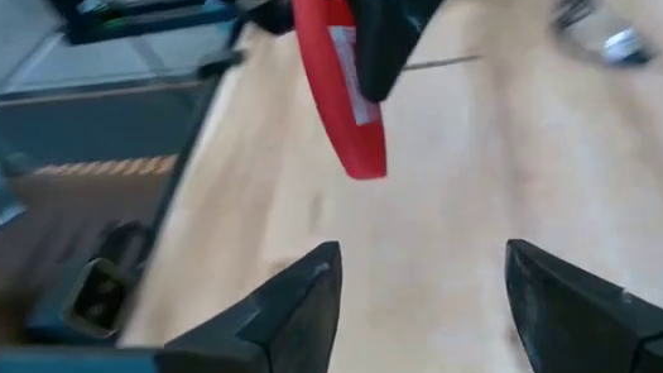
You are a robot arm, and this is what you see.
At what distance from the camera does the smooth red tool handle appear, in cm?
~13.9 centimeters
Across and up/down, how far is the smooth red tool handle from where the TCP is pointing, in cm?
Left by 3.1 centimeters, up by 6.2 centimeters
